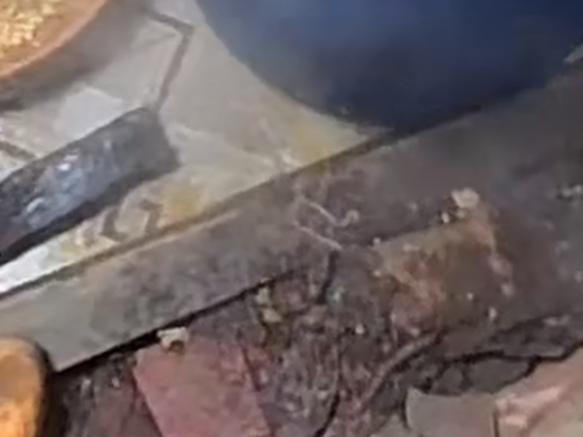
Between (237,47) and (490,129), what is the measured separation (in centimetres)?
32.3

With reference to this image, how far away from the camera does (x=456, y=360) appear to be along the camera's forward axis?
4.305ft

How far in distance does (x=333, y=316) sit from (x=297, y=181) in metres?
0.160

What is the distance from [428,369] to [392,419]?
0.229ft

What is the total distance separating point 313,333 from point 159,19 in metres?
0.438

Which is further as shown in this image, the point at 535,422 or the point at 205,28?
the point at 205,28

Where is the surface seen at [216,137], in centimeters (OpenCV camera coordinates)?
(-9.6, -10.4, 148.0)

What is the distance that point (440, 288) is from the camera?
4.299 feet

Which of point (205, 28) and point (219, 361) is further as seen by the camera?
point (205, 28)

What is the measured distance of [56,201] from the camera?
1.417 metres

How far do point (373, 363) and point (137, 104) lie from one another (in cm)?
42.8

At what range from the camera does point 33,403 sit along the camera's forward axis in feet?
4.059

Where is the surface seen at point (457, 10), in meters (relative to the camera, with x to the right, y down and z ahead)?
(0.134, -0.168, 0.931)

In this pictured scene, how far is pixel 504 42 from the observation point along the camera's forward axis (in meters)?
1.009

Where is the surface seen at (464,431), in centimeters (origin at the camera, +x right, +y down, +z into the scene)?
(17.5, 21.6, 121.6)

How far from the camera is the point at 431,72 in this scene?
99.4 centimetres

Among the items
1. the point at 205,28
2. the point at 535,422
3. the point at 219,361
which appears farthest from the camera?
the point at 205,28

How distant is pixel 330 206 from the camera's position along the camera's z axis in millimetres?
1306

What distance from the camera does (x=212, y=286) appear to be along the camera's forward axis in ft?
4.316

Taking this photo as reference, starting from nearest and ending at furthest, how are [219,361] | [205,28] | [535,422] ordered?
1. [535,422]
2. [219,361]
3. [205,28]

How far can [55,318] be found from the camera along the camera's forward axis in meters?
1.275

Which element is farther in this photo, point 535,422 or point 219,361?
point 219,361

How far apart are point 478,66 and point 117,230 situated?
1.949 feet
